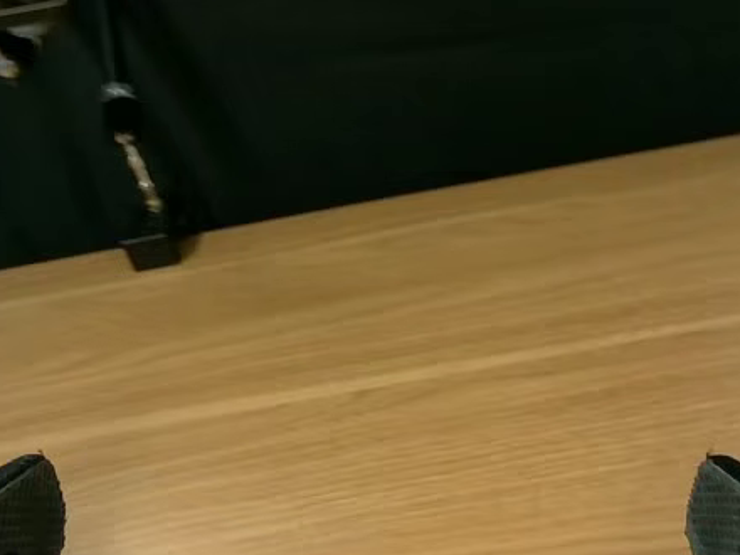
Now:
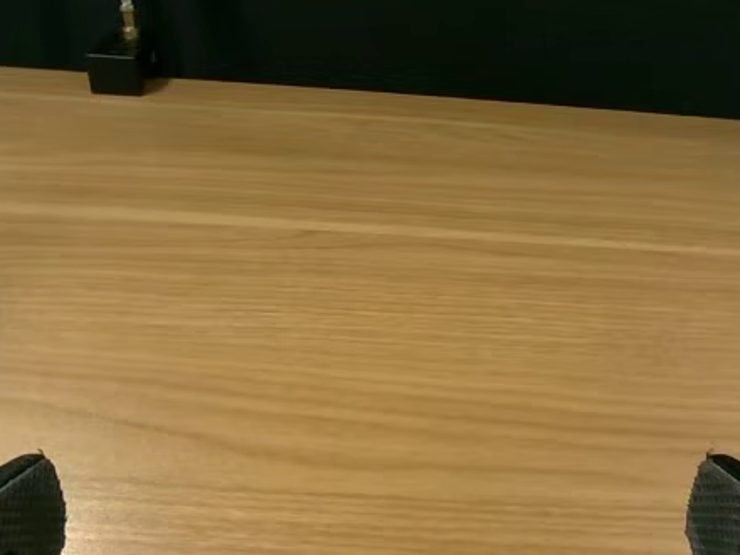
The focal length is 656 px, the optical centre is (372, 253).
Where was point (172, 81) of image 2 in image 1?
[204, 237]
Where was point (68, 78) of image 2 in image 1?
[110, 259]
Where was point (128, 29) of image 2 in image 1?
[152, 202]
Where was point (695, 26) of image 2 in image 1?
[685, 48]
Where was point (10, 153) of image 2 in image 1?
[81, 366]
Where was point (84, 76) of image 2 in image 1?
[125, 253]
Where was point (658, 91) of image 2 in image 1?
[664, 116]
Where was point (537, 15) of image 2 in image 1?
[526, 79]
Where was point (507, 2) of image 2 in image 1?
[493, 74]
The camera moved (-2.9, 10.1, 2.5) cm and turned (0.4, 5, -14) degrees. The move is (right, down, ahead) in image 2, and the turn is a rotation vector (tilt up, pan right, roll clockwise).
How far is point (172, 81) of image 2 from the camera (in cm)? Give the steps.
Same point in image 1: (204, 237)
Lens distortion: small
With the camera's turn undone = (204, 237) rotated by (-0.4, -5, 14) degrees = (151, 193)
Disparity in y = 193 − 81 = 112 px
Pixels from centre = 193 − 253 = -60 px
Depth = (focal length × move down − pixels from centre × move ahead) ÷ disparity = (656 × 10.1 − (-60) × 2.5) ÷ 112 = (6625.6 − (-150)) ÷ 112 = 6775.6 ÷ 112 = 60.5 cm
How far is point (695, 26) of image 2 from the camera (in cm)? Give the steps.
Same point in image 1: (685, 48)
Lens distortion: small
With the camera's turn undone = (685, 48) rotated by (-0.4, -5, 14) degrees = (655, 132)
Disparity in y = 132 − 26 = 106 px
Pixels from centre = 132 − 253 = -121 px
Depth = (focal length × move down − pixels from centre × move ahead) ÷ disparity = (656 × 10.1 − (-121) × 2.5) ÷ 106 = (6625.6 − (-302.5)) ÷ 106 = 6928.1 ÷ 106 = 65.4 cm
